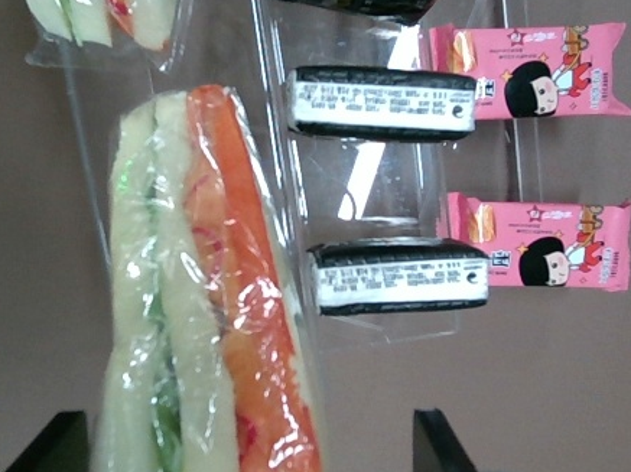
width across the black cartons @ (x=379, y=103):
0.028 m.
the sandwich @ (x=205, y=326) camera range:
0.143 m.
camera range to the black cartons @ (x=379, y=103):
0.218 m.
the black cartons @ (x=379, y=103) longest dimension:
0.074 m.
